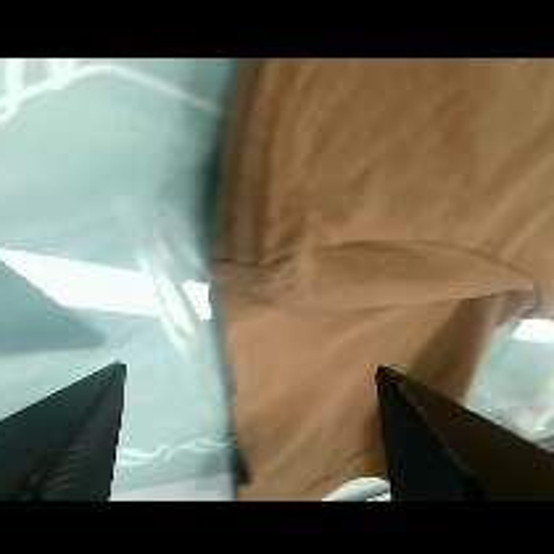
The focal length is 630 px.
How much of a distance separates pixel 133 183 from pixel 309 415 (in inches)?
6.43

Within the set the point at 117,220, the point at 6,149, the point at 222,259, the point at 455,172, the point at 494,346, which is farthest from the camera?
the point at 494,346

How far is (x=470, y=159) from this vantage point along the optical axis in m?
0.237

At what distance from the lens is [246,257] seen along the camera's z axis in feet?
0.622

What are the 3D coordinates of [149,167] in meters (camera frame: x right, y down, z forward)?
(-0.030, -0.026, 0.151)

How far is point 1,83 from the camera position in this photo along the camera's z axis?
0.119 m

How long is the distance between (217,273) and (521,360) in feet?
1.044

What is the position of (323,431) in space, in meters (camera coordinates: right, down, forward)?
(0.022, 0.074, 0.302)

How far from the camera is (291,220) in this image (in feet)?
0.623

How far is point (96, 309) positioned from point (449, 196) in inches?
5.56

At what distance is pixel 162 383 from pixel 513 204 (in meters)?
0.170

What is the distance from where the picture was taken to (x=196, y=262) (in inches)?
7.10

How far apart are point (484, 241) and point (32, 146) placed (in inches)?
8.21

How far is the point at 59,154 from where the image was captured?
134 millimetres

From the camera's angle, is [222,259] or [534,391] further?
[534,391]

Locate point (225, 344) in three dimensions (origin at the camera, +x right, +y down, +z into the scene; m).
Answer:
(-0.017, 0.023, 0.213)

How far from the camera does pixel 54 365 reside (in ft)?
0.557

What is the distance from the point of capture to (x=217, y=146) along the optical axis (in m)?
0.160

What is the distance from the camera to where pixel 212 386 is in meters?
0.224

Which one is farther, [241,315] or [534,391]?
[534,391]

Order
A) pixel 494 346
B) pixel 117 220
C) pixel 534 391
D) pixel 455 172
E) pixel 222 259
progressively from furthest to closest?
pixel 534 391, pixel 494 346, pixel 455 172, pixel 222 259, pixel 117 220

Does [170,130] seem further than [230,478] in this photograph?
No

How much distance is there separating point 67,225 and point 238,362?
0.095 metres
